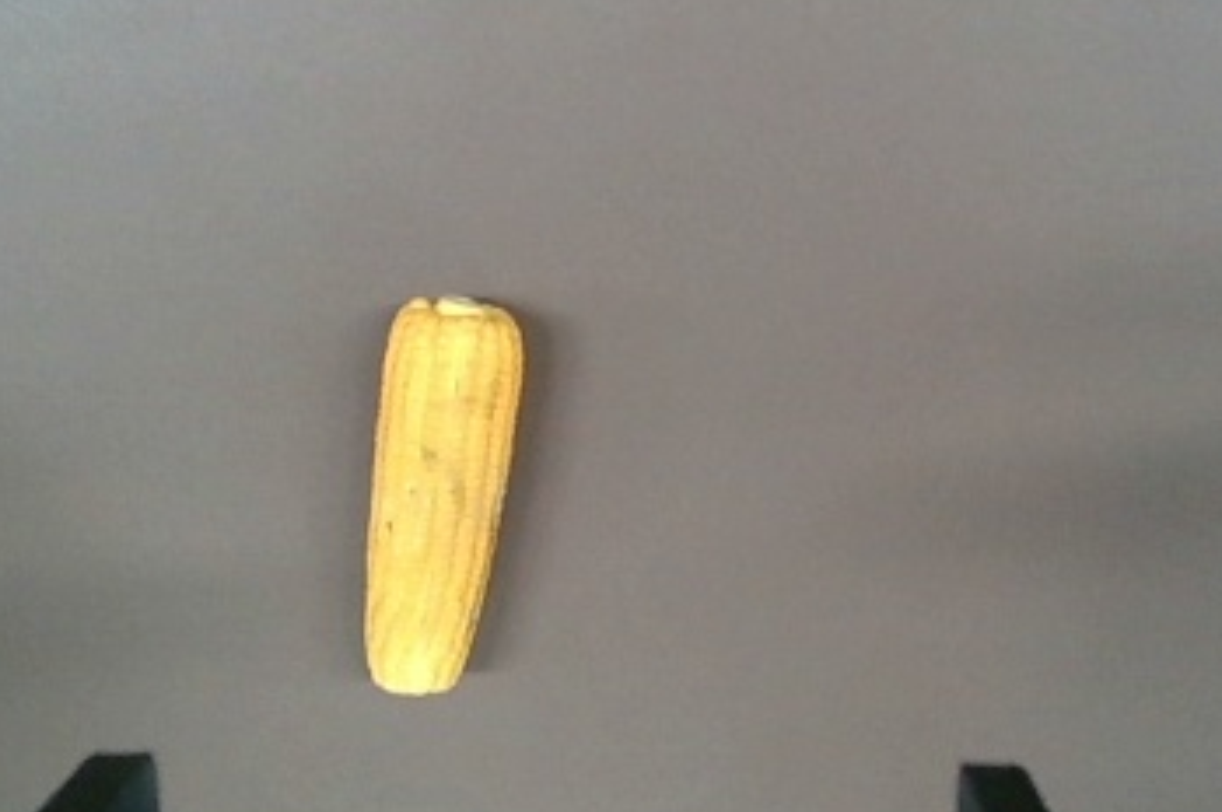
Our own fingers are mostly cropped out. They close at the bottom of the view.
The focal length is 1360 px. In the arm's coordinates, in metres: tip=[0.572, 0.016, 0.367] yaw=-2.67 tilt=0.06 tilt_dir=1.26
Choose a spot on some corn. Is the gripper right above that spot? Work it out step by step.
Corn: at (453, 376)
Where the gripper would land: (661, 308)
Offset right in the image ≈ -0.074 m
Offset up in the image ≈ -0.017 m
Image right, in the arm's axes = (cos(yaw), sin(yaw)) = (cos(-2.67), sin(-2.67)) = (-0.891, -0.454)
Image up, in the arm's axes = (-sin(yaw), cos(yaw)) = (0.454, -0.891)
Move = offset right × image right + offset up × image up = -0.074 × (-0.891, -0.454) + (-0.017) × (0.454, -0.891) = (0.058, 0.049) m
Goal = tip + move = (0.572, 0.016) + (0.058, 0.049) = (0.630, 0.065) m
Length of the move = √(0.058² + 0.049²) = 0.076 m
Lined up (within 0.02 m)? 0.076 ≥ 0.02, so no
